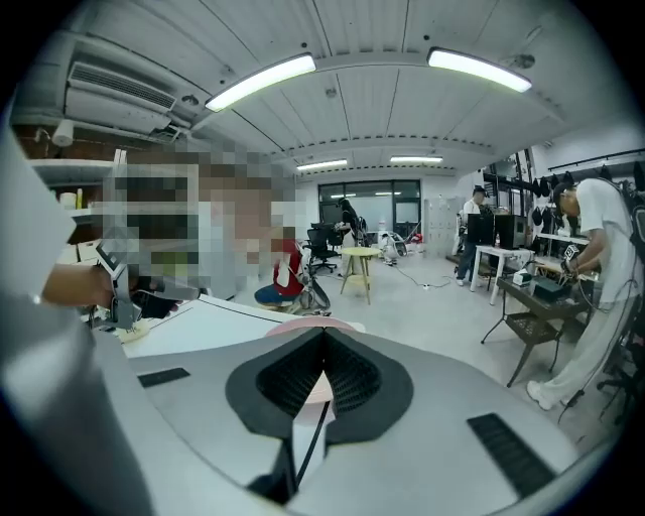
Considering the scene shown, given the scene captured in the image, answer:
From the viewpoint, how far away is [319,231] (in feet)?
12.788

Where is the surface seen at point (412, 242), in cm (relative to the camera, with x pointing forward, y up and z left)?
(446.6, 34.0, -283.6)

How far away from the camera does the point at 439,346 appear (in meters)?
1.104

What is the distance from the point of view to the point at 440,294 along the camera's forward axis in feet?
6.532

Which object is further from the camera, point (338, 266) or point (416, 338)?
point (338, 266)

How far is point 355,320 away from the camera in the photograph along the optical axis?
1670 millimetres

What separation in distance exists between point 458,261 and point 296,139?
4895 millimetres

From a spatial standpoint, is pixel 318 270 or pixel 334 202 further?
pixel 334 202

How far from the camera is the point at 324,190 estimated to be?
5.119 m

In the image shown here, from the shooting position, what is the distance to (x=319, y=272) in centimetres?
346.1

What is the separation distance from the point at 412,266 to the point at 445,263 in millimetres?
1038

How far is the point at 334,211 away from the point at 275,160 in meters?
2.560

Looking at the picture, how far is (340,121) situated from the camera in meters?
2.171

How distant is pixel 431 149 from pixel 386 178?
1.749 metres

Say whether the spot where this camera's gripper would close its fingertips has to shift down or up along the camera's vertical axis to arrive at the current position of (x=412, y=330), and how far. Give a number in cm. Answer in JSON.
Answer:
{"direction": "down", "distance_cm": 77.1}

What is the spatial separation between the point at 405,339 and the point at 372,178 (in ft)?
15.225

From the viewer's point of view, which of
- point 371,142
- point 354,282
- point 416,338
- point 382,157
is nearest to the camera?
point 416,338

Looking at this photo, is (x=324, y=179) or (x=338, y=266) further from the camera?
(x=324, y=179)

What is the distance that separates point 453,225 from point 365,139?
350.5 centimetres

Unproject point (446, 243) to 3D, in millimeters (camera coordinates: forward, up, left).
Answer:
(3854, 289, -3694)

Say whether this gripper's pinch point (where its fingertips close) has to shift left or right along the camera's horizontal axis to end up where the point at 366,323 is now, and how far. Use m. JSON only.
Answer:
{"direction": "right", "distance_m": 0.495}

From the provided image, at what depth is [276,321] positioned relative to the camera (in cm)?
45.0

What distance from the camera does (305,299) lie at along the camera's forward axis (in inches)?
75.10

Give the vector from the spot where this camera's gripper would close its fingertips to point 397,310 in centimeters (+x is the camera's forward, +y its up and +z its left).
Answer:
(166.6, -68.7, -95.0)

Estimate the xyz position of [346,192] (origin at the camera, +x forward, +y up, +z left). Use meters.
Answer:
(4.922, 2.024, -0.758)

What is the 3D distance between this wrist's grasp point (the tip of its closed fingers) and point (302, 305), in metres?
1.931

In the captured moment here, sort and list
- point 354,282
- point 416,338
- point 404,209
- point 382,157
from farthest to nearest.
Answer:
1. point 404,209
2. point 382,157
3. point 354,282
4. point 416,338
